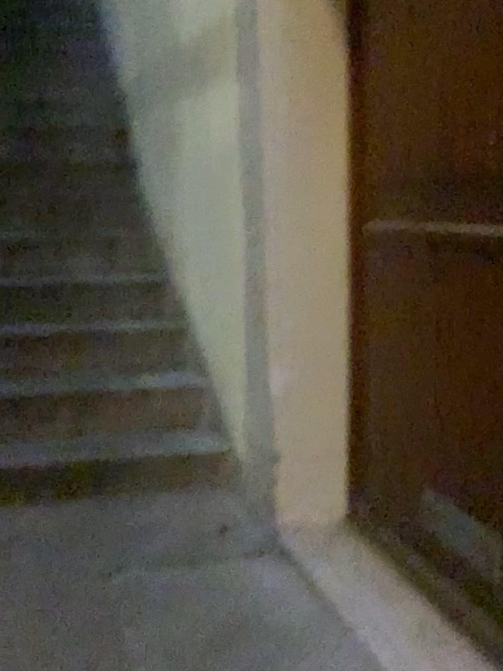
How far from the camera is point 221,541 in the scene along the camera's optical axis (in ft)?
9.87

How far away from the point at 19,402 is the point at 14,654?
5.09ft

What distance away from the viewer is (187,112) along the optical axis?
4037mm

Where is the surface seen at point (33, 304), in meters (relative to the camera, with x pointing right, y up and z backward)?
(-0.88, 0.13, -4.31)

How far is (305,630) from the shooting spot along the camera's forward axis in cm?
243

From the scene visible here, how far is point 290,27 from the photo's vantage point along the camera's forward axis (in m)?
2.94

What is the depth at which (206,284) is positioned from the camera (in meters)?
3.88

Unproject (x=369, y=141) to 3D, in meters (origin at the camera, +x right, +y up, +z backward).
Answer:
(0.35, 0.57, -3.07)

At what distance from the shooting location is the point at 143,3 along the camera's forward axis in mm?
4932

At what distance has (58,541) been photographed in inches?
119

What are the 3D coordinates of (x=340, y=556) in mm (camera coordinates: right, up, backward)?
(238, -589, -2869)

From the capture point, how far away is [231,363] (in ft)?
12.0

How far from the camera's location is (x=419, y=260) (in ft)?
8.86
